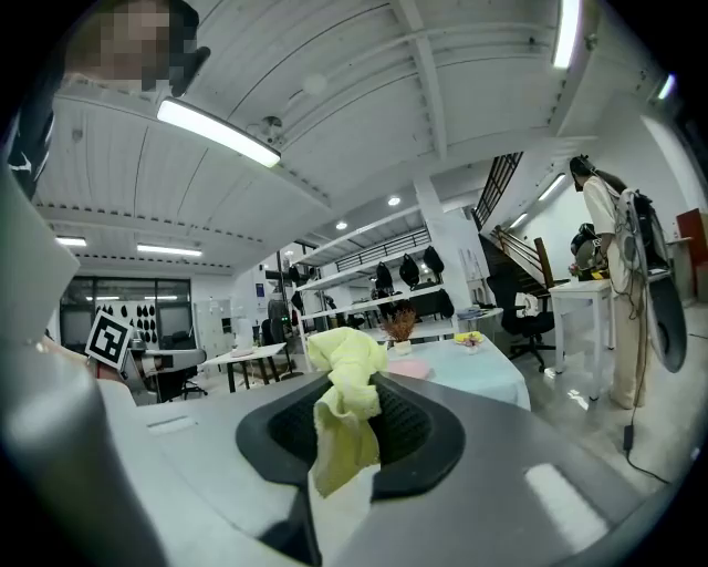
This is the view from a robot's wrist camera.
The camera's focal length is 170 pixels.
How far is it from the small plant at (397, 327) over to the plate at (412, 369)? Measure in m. Close to 0.278 meters.
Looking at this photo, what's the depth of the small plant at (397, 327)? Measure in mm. 936 millimeters from the camera.
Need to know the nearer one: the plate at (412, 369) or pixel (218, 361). The closer one is the plate at (412, 369).
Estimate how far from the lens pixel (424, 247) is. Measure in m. 1.542 meters.
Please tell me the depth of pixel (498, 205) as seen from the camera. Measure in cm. Approximately 373.6 centimeters.
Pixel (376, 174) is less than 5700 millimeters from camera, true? yep
